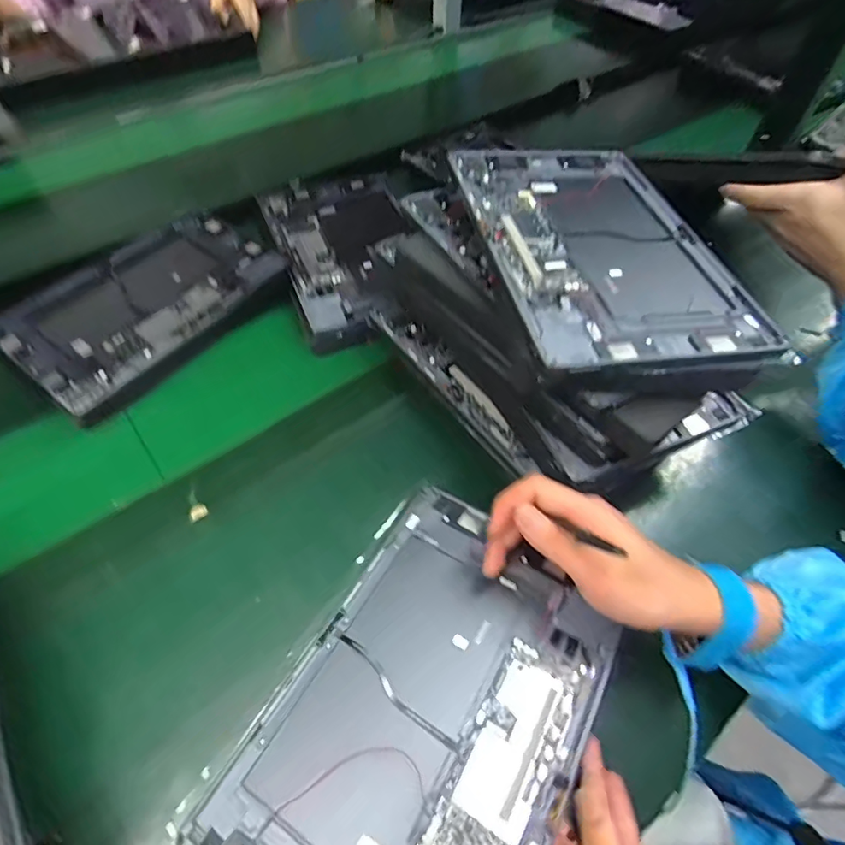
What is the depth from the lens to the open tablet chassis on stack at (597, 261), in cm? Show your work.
Edge pixels: (449, 153), (786, 349)
Actual span across the line of sight: about 29.7 cm
Span in pixels = sqrt((786 - 449)^2 + (349 - 153)^2) = 390 px
Focal length: about 500 px
Depth = focal length * actual span / span in pixels = 500 * 29.7 / 390 = 38.1 cm
